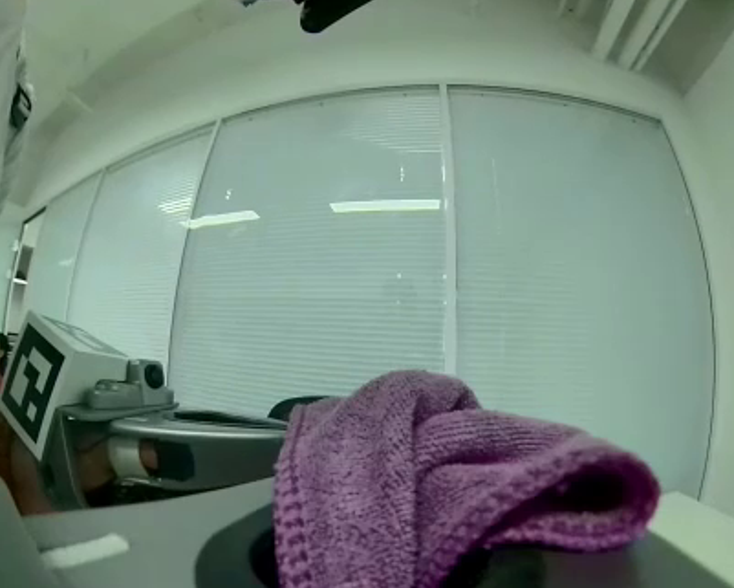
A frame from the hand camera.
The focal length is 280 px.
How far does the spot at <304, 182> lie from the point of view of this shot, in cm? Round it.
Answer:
99 centimetres
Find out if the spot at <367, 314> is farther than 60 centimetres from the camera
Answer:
yes
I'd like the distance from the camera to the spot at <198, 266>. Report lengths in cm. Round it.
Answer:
103 centimetres
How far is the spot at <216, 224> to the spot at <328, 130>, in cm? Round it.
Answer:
58 centimetres
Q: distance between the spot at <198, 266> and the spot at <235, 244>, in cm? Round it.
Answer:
19 centimetres
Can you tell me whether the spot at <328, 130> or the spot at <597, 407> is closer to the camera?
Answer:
the spot at <597, 407>
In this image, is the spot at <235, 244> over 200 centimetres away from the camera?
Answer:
no
